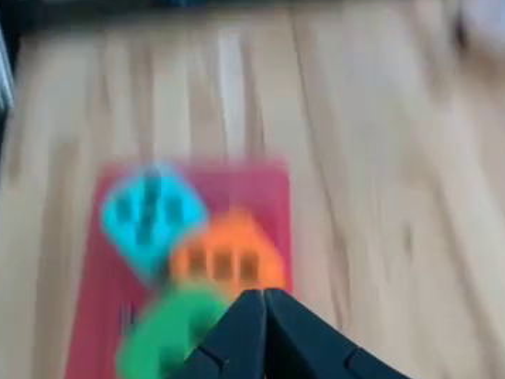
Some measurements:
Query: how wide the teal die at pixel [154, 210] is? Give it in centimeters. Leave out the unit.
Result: 8.5
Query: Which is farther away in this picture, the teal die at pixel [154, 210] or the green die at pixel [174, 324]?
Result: teal die
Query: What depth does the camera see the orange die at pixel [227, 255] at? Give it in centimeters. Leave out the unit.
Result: 38.2
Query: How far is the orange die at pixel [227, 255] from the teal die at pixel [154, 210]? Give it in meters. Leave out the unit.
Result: 0.080
